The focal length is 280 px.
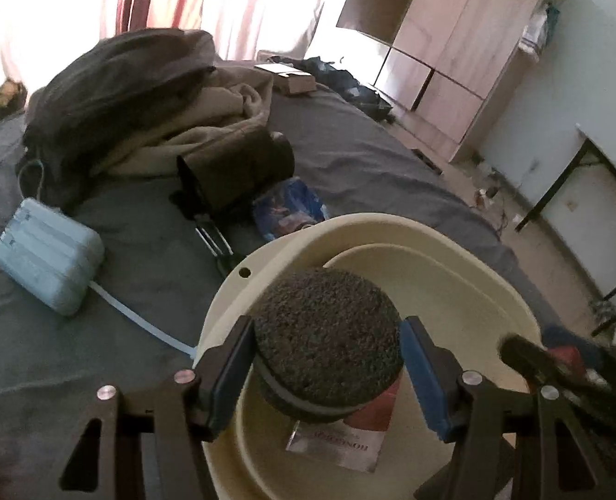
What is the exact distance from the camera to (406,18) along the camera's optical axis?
4.360 feet

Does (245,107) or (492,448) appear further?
(245,107)

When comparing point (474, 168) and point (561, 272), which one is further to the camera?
point (474, 168)

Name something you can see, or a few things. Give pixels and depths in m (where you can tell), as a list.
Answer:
- bed [367,163]: 0.335 m
- round dark pumice-like puck [325,329]: 0.117 m
- blue packet [291,209]: 0.244 m
- cream basin [464,269]: 0.219 m
- red-and-silver packet [344,440]
- pale blue case [48,255]

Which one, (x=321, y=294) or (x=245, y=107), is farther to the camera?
(x=245, y=107)

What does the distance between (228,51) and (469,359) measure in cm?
198.8

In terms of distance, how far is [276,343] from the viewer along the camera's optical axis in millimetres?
111

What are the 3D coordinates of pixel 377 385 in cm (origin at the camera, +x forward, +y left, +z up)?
(10.4, -2.7, -5.6)

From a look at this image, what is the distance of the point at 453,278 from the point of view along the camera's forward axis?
0.220 m

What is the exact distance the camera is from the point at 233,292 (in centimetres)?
17.3

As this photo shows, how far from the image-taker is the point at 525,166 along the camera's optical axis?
4.896 ft

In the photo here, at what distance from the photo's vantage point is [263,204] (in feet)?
0.785

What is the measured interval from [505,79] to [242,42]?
5.427 ft

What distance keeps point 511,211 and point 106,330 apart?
1.979 metres

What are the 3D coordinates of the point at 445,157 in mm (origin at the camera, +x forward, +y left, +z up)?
(1588, -865, 593)

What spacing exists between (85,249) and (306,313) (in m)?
0.173

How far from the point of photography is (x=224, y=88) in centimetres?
26.5

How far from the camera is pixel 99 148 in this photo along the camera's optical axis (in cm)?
20.4
